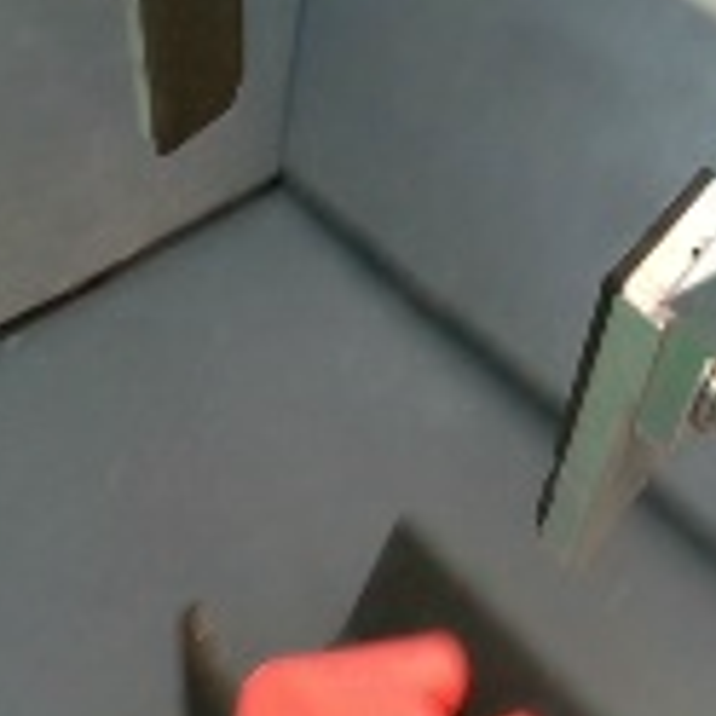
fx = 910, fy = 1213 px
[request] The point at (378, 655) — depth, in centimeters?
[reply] 28.5 centimeters
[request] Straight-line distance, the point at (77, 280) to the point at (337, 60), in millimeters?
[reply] 180 millimeters
